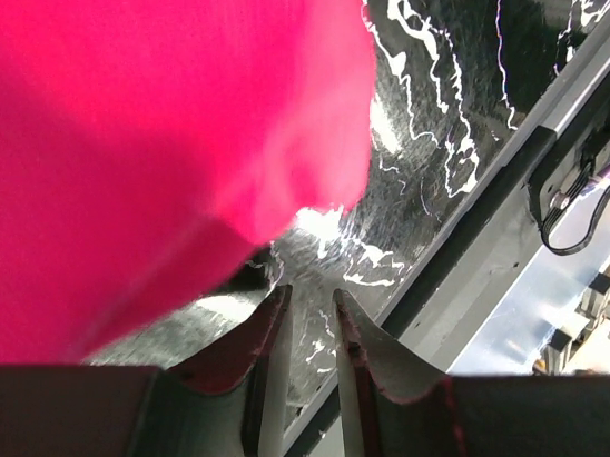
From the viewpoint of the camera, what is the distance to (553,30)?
7.70 inches

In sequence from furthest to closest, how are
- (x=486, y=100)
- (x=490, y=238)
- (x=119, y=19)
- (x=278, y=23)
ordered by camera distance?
(x=490, y=238)
(x=486, y=100)
(x=278, y=23)
(x=119, y=19)

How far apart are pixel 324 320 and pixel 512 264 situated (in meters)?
0.195

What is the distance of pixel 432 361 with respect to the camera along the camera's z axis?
30.7cm

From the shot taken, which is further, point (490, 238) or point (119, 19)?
point (490, 238)

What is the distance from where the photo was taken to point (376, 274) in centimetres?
19.7

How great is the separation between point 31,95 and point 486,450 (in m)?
0.090

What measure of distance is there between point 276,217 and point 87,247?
0.056m

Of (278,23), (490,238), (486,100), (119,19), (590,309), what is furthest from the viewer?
(590,309)

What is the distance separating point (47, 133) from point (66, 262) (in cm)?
3.0

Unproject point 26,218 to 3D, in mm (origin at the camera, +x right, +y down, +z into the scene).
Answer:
(-57, -2, 89)

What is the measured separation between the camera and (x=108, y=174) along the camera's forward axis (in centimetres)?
9.6

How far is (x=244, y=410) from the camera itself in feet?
0.198

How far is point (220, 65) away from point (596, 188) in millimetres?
374

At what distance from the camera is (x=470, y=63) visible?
0.165 meters

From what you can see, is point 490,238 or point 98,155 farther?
point 490,238

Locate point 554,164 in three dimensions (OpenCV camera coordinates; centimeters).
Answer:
(15.0, -3.9, 25.5)

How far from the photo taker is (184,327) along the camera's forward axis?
5.28 inches

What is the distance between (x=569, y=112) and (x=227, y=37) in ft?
0.770

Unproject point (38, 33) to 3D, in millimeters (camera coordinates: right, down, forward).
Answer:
(-46, -34, 77)

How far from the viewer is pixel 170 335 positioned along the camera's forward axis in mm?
132

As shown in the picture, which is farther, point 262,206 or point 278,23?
point 262,206

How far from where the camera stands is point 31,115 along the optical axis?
0.268 feet
